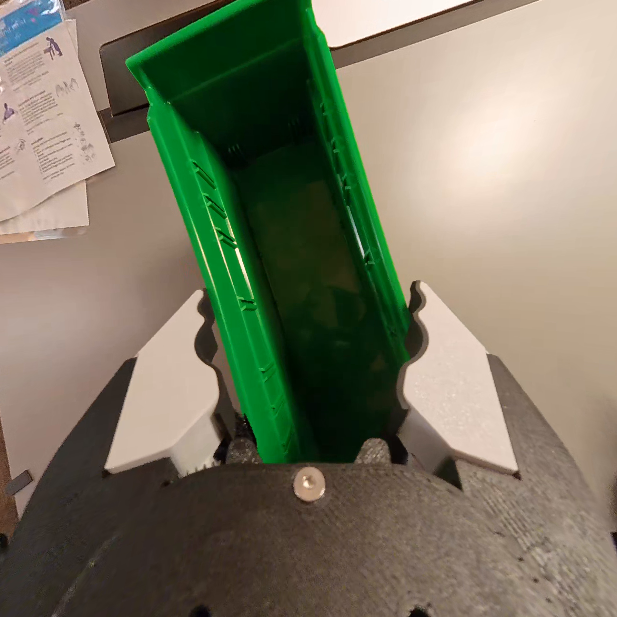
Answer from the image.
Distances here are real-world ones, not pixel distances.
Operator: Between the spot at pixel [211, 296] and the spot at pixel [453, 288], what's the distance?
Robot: 265 mm.
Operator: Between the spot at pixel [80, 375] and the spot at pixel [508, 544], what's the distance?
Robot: 480 mm.
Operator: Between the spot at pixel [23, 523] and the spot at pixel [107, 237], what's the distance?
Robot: 402 mm.
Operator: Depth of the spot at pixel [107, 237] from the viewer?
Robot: 355 mm.
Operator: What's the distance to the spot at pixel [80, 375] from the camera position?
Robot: 364 mm.
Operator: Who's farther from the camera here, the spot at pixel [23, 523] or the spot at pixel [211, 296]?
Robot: The spot at pixel [211, 296].
